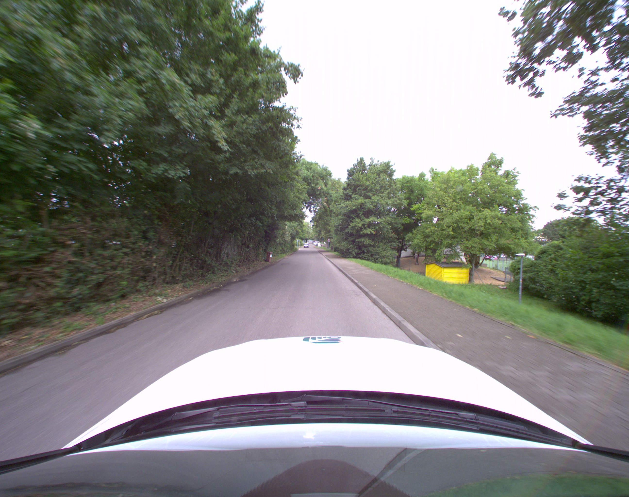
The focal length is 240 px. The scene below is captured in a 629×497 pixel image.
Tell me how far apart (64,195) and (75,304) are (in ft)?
6.88

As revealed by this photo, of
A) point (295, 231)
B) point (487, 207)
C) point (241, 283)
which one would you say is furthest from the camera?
point (295, 231)

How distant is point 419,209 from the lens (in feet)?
97.6

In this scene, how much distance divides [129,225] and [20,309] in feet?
8.19

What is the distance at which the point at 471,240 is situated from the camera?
78.4ft

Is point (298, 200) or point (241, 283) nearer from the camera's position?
point (241, 283)

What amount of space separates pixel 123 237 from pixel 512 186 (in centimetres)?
3576

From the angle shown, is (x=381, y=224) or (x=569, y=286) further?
(x=381, y=224)

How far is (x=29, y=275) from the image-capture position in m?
3.92

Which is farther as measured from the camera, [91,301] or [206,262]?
[206,262]

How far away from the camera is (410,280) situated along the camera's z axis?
9388 mm

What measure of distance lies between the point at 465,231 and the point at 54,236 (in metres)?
32.2

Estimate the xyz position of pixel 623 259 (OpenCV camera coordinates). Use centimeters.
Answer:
(1585, 62, 1224)

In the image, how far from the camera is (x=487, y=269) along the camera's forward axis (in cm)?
3274

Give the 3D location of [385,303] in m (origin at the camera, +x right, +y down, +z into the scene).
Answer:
(1.65, 1.39, 5.82)

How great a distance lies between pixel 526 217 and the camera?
2767 cm

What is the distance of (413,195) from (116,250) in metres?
32.5

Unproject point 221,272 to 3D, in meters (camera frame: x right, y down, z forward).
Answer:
(-4.77, 1.23, 11.57)

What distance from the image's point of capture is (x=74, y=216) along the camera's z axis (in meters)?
4.75

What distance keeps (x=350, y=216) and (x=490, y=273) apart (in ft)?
66.2

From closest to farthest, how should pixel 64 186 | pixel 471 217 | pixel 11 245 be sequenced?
pixel 11 245, pixel 64 186, pixel 471 217

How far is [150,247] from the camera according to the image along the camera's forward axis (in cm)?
637

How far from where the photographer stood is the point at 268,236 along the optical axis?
22539 mm
